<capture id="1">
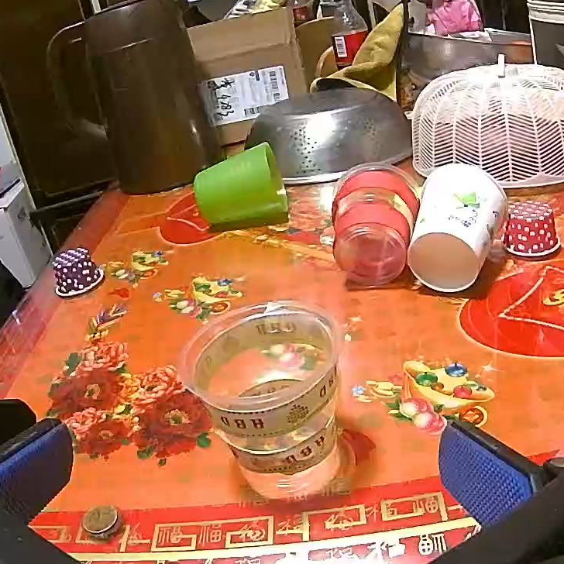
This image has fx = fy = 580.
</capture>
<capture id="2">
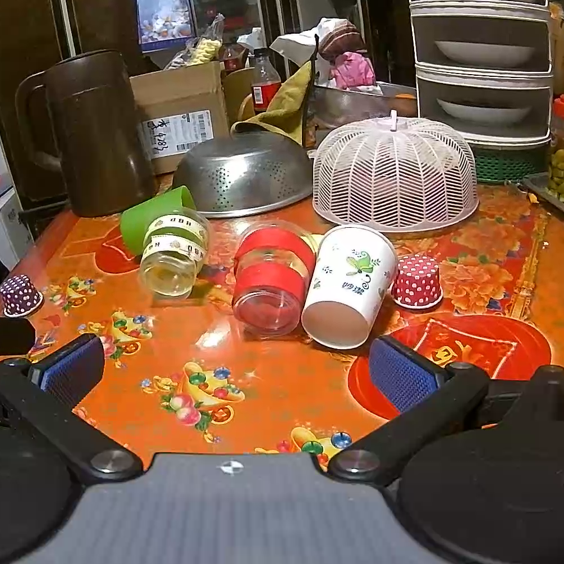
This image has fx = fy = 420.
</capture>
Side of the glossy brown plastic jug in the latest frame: left.
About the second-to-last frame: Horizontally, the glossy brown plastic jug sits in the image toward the left.
